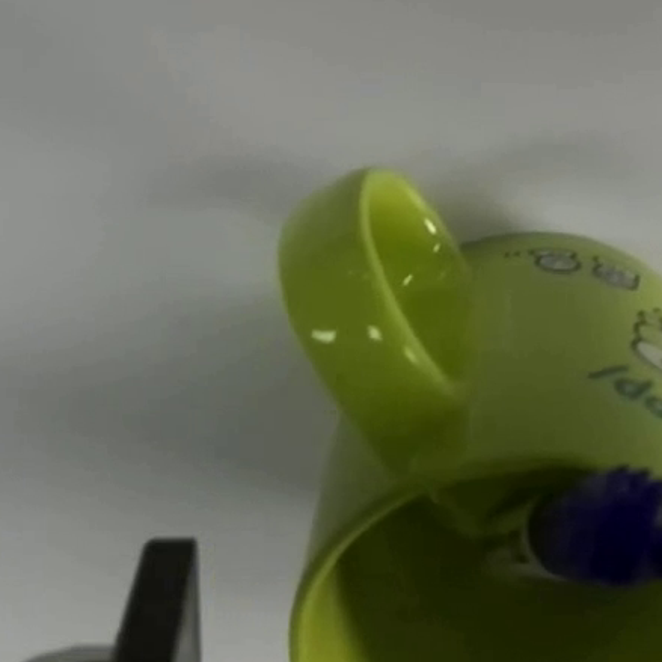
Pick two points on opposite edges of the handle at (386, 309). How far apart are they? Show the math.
Real size ~ 4.8 cm
Edges: (323, 191), (451, 428)
Apparent size = sqrt((451 - 323)**2 + (428 - 191)**2) = 269 px
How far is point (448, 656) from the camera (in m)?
0.25
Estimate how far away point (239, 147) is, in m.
0.25
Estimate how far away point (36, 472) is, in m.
0.31
